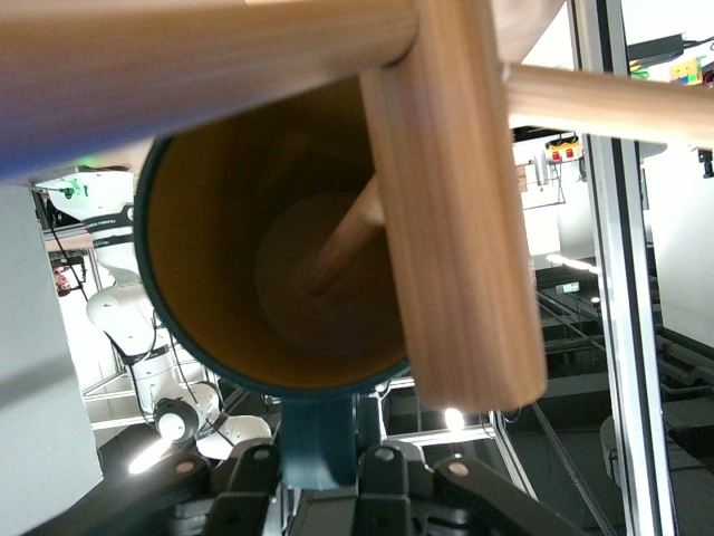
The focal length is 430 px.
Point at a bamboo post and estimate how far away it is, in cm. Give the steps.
Location: (437, 120)
Endpoints: (385, 216), (518, 196)
Size in the image = sqrt((518 - 385)**2 + (216 - 196)**2) = 134 px
Actual size ~ 2.2 cm
Depth = focal length * actual size / size in the image = 430 * 2.2 / 134 = 7.1 cm
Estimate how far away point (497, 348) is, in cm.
7.0
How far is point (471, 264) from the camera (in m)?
0.069
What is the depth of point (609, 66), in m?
0.478
